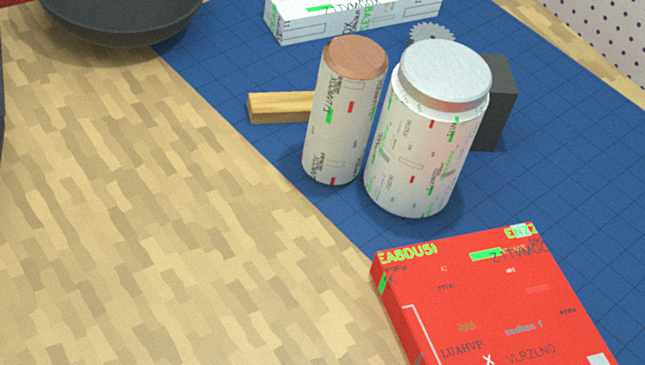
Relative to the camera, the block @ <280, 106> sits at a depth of 77.7 centimetres.
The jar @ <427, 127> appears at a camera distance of 64.6 centimetres.
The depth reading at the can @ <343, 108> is 66.9 centimetres.
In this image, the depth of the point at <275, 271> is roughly 67.5 centimetres.
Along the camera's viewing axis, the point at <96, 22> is 83.4 centimetres out.
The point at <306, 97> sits 79.0 centimetres from the camera.
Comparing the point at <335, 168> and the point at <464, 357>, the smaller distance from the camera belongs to the point at <464, 357>.
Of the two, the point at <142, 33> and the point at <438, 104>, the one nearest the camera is the point at <438, 104>.
